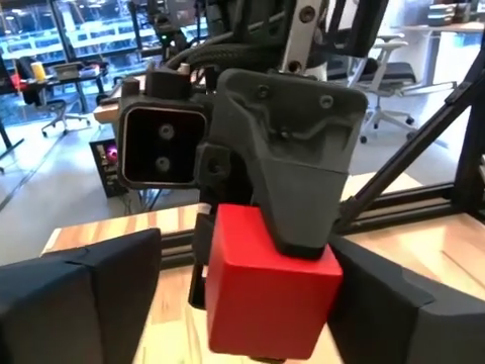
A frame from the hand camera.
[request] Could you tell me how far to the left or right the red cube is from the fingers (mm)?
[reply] Right: 6 millimeters.
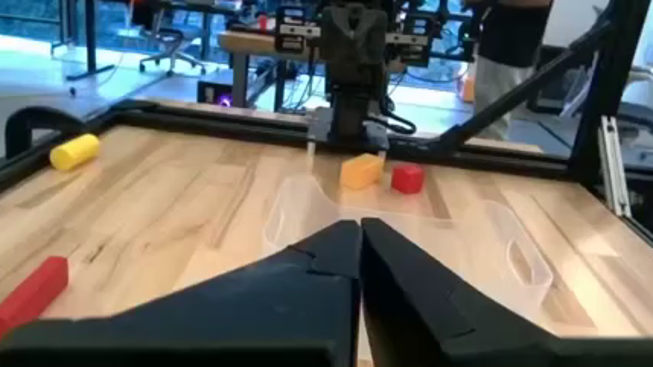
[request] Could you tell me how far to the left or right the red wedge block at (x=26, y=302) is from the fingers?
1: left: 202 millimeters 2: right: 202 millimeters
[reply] 1
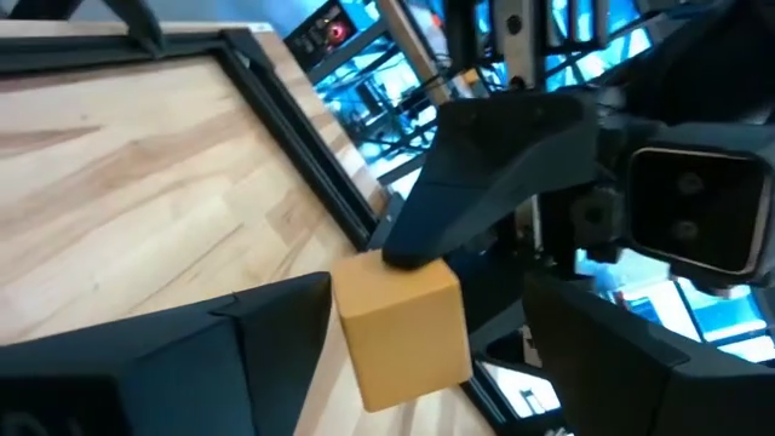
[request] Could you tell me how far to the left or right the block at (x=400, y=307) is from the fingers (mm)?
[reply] Left: 8 millimeters.
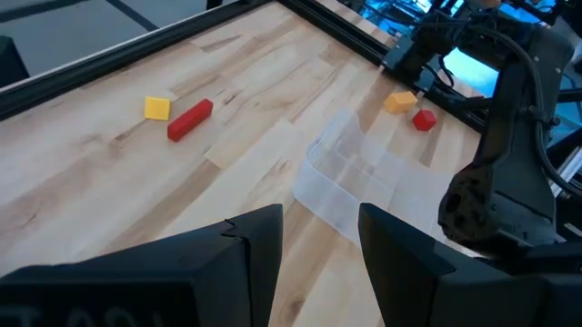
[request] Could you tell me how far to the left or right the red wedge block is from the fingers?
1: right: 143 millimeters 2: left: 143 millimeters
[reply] 2
